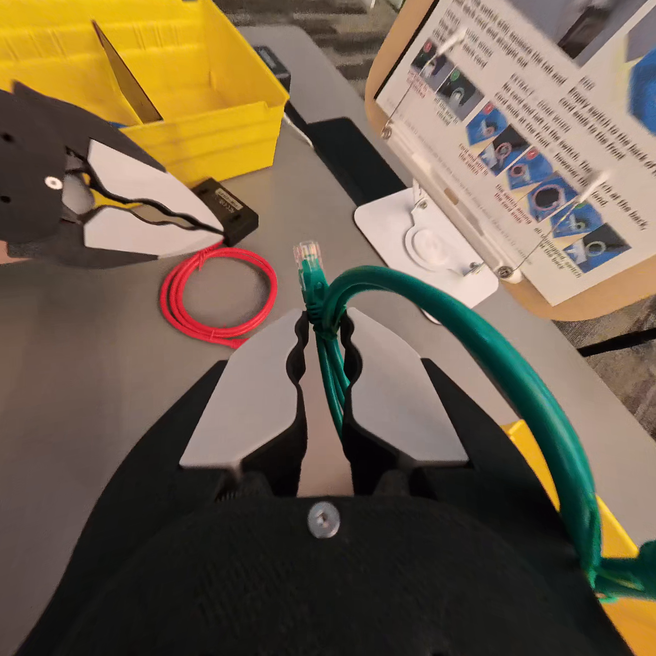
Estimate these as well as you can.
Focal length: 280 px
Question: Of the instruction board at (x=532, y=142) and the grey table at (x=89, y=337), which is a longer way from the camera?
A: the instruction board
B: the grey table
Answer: B

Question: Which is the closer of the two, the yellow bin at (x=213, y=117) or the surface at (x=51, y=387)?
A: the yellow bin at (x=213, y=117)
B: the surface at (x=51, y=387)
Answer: B

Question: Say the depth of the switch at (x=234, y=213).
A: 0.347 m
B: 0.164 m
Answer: A

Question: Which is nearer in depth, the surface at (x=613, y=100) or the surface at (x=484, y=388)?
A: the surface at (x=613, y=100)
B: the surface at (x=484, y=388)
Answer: A

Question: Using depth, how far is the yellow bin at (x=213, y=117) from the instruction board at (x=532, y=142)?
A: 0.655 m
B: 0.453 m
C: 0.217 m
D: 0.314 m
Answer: D

